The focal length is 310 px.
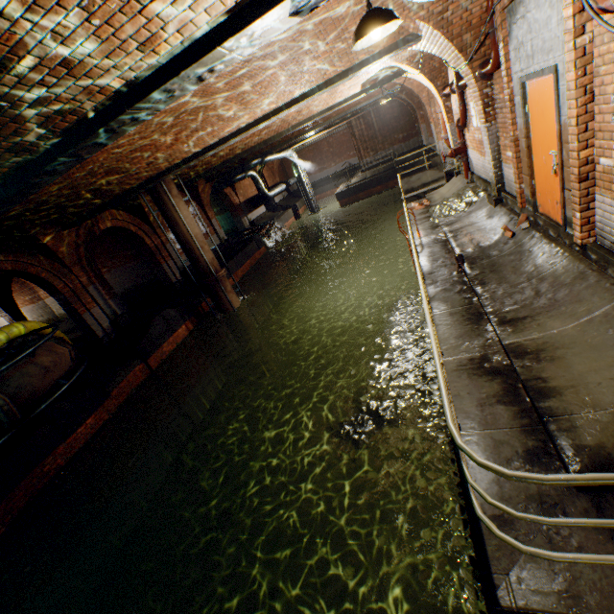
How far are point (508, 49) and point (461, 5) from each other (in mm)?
1228

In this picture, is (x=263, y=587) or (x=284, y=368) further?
(x=284, y=368)

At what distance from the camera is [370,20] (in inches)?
104

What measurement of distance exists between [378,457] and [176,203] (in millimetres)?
11395

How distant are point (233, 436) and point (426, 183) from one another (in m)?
14.6

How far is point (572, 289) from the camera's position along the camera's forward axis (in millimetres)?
4082

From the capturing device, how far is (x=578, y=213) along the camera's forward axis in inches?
159

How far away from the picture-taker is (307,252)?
29.4m

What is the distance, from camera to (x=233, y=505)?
9.82m

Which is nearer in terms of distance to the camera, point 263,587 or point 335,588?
point 335,588

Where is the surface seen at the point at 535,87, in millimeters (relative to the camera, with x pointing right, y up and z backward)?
(3351, 3210, -4496)

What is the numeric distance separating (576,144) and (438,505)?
7.42 m

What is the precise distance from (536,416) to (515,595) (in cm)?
161

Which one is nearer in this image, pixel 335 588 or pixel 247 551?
pixel 335 588

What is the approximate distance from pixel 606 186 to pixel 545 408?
2.73 metres

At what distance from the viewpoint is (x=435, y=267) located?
6.89m

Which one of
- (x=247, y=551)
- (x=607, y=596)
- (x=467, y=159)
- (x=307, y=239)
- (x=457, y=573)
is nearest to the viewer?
(x=607, y=596)

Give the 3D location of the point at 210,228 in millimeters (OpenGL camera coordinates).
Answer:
(-6384, 5177, -20328)

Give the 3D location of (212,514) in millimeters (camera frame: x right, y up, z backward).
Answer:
(-2980, -6549, -9680)

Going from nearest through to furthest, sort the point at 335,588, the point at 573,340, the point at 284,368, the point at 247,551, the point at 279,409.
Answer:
1. the point at 573,340
2. the point at 335,588
3. the point at 247,551
4. the point at 279,409
5. the point at 284,368

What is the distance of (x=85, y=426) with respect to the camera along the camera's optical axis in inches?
350

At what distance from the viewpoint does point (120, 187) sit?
8930 millimetres

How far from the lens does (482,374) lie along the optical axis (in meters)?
3.87
